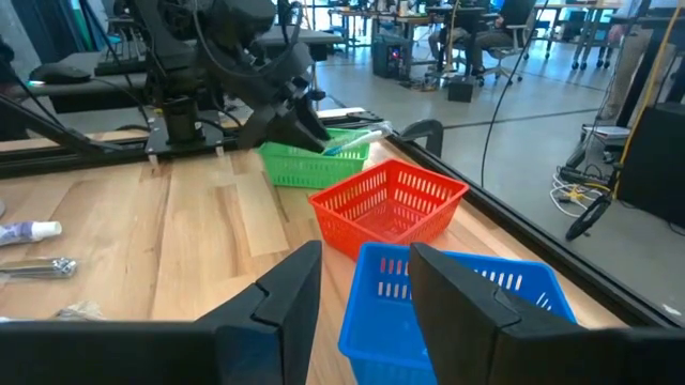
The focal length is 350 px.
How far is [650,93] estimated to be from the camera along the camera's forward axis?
215.2 cm

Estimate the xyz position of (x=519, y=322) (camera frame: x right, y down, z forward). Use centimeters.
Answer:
(3.1, 2.2, 5.9)

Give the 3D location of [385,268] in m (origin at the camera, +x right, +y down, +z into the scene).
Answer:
(0.040, 0.065, 0.299)

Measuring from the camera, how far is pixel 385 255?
0.966 ft

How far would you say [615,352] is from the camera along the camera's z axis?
3.6cm

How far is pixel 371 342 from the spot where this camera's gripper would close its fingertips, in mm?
194

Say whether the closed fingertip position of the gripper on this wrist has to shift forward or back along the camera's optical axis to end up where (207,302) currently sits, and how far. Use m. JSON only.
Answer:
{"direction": "forward", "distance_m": 0.207}

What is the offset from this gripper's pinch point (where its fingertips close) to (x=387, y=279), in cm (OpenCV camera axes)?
(3.2, 5.6, 19.2)

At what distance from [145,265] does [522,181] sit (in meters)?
2.42

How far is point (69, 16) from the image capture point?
400.9 cm

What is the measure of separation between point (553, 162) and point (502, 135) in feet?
1.90

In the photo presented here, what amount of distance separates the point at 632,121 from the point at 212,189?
10.756 feet

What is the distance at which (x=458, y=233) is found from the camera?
411mm

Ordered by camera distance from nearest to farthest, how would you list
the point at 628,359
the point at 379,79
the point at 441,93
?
the point at 628,359, the point at 441,93, the point at 379,79

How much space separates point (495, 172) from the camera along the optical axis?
7.953ft

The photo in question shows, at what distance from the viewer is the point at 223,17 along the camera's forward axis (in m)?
0.39

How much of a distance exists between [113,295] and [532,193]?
7.702 ft

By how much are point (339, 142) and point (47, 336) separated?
478mm

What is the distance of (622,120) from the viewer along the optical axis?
8.802ft

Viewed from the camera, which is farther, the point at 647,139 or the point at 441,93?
the point at 441,93

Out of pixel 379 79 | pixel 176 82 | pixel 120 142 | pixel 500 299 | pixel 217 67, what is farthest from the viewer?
pixel 379 79

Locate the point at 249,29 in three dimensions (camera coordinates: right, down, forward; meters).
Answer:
(-0.104, -0.191, 0.401)

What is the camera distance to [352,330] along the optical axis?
0.765 feet

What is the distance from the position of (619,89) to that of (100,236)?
139.76 inches

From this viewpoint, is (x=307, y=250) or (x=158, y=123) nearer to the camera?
(x=307, y=250)

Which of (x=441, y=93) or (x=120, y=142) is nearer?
(x=120, y=142)

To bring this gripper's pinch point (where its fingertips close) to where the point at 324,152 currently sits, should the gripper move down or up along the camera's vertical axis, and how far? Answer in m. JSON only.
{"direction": "up", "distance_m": 0.077}
